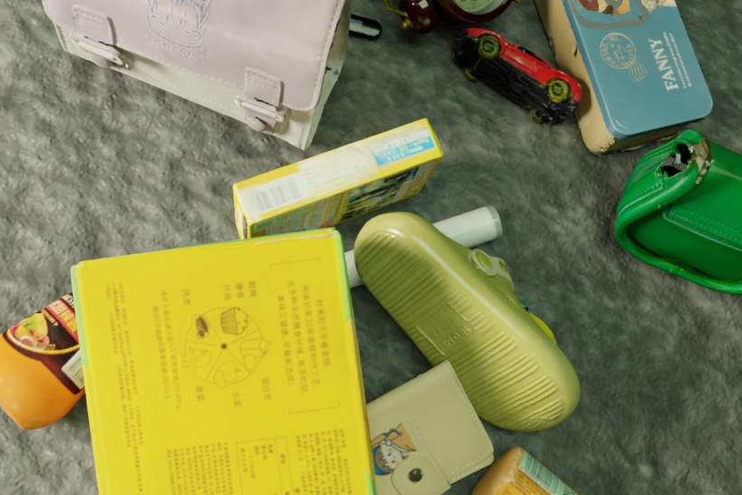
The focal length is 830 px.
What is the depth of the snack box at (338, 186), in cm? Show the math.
Edges: (235, 221), (442, 150)
True size: about 15.2 cm
Size in the image = sqrt((442 - 235)^2 + (221 - 150)^2) = 219 px
Depth = focal length * true size / size in the image = 830 * 15.2 / 219 = 57.6 cm
